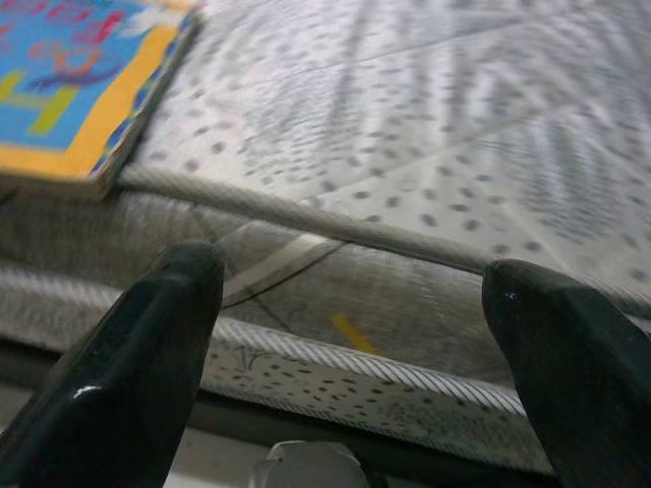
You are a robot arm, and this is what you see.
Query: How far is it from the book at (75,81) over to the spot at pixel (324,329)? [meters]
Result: 0.185 meters
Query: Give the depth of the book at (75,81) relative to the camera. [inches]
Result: 8.5 inches
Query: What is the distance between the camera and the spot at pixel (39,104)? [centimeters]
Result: 19.9 centimeters
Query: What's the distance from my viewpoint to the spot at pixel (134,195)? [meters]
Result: 0.195 meters
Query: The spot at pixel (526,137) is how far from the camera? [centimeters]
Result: 25.7 centimeters
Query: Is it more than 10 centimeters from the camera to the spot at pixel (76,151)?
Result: yes
